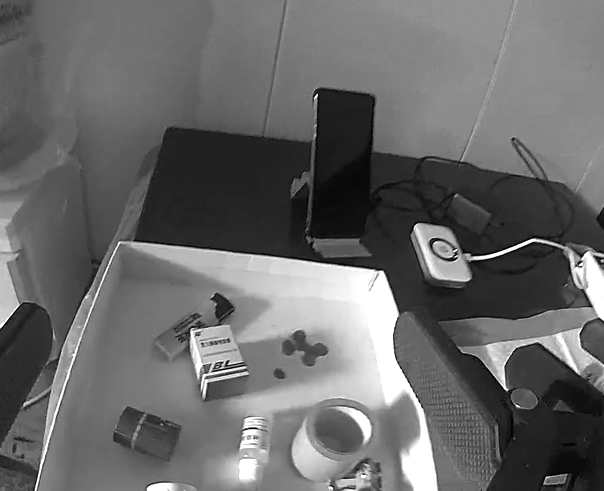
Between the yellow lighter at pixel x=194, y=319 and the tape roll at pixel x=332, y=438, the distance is 15.2 cm.
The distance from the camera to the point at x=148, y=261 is 35.3 cm.
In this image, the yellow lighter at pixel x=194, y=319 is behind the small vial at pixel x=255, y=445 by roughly 7.5 cm.
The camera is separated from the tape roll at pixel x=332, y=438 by 25.7 cm.
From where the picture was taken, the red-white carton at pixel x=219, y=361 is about 28.9 cm away.
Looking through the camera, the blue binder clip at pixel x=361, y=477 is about 26.8 cm away.
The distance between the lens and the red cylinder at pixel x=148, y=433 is 23.6 cm.
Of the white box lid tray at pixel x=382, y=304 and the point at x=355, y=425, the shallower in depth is the point at x=355, y=425.
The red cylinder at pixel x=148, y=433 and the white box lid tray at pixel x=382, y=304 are 23.0 cm apart.
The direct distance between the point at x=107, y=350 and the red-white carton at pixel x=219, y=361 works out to 9.5 cm.
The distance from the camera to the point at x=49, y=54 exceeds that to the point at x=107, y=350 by 14.0 cm.
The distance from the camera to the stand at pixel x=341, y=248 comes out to 45.1 cm.
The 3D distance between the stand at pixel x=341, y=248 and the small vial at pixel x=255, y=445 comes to 24.4 cm.
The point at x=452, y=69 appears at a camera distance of 63.4 cm.
